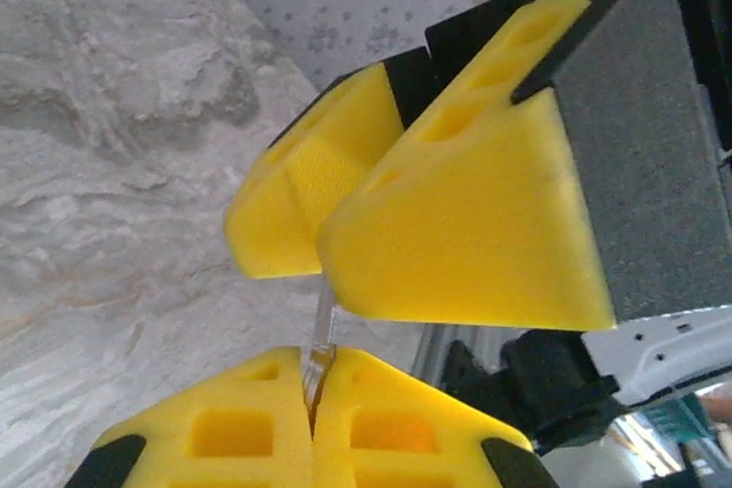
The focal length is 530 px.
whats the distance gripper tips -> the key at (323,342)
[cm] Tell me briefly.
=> The distance from the fingertips to the key at (323,342) is 1.1 cm.
